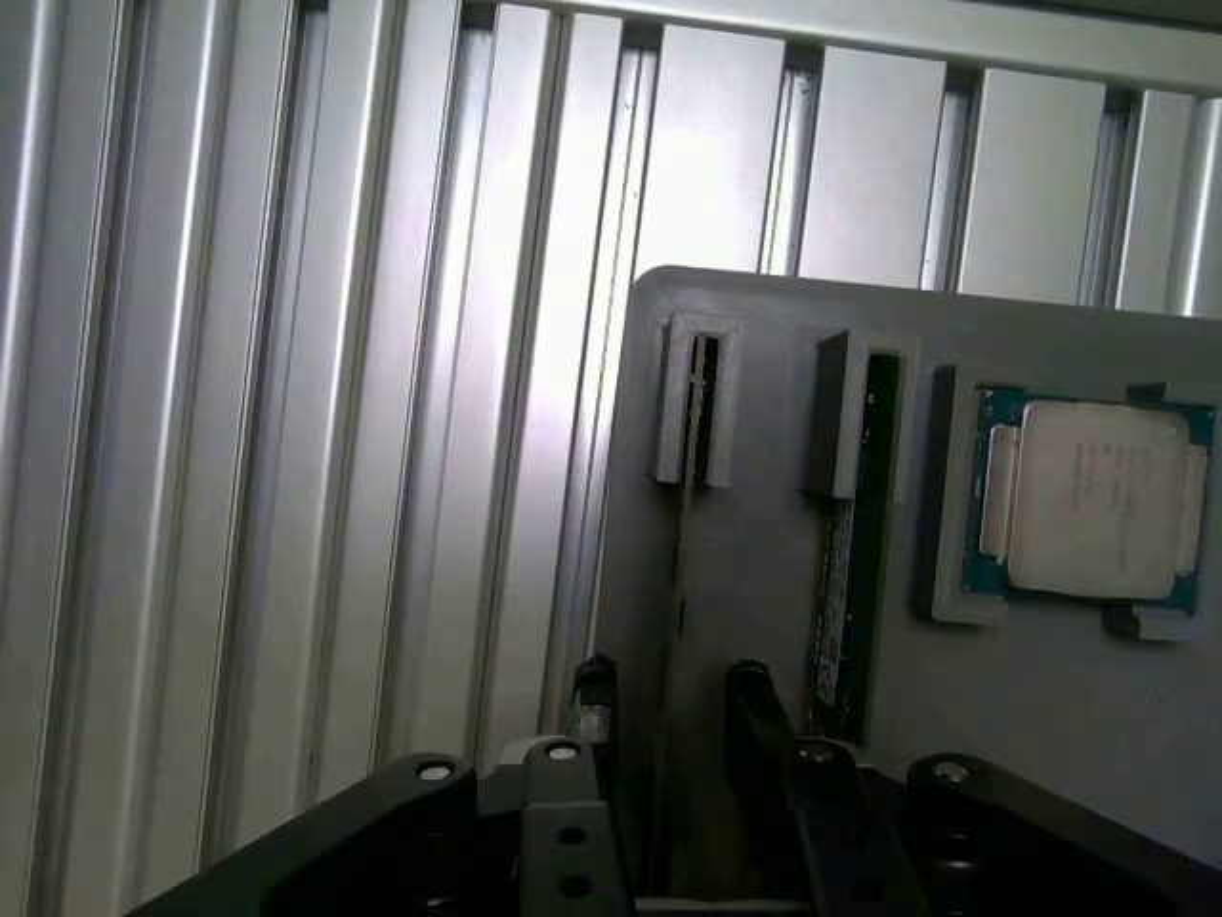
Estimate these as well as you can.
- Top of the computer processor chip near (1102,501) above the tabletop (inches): 0.9
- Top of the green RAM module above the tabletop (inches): 1.3
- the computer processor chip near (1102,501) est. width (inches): 2.0
